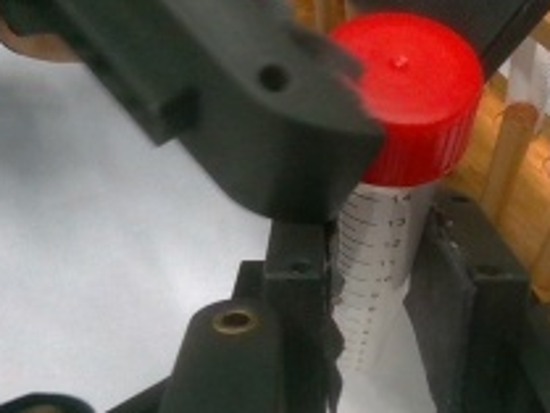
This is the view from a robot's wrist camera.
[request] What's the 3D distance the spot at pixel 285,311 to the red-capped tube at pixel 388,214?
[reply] 2.1 centimeters
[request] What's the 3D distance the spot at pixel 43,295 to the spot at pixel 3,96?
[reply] 13.1 centimeters
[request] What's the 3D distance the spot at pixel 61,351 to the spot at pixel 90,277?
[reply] 3.1 centimeters
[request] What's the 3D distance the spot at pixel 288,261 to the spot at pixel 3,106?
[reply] 27.6 centimeters
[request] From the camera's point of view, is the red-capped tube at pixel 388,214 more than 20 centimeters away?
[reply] no
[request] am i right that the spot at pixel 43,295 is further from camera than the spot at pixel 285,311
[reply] yes
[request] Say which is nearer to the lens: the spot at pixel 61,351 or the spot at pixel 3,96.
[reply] the spot at pixel 61,351
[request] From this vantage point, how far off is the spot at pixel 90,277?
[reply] 23.8 centimeters
